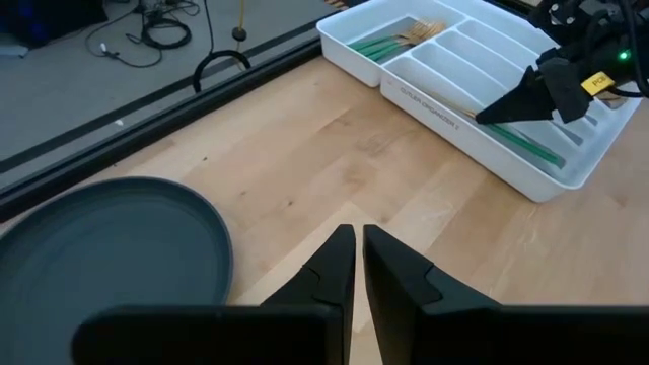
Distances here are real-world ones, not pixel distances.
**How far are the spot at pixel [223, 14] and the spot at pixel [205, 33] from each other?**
approximately 0.3m

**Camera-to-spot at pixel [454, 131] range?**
approximately 0.4m

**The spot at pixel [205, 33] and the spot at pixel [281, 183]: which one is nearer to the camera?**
the spot at pixel [281, 183]

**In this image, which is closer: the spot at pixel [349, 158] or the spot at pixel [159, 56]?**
the spot at pixel [349, 158]

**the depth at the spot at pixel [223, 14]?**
approximately 2.2m

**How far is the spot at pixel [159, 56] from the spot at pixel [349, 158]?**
approximately 1.9m

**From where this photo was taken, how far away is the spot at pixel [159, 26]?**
approximately 2.0m

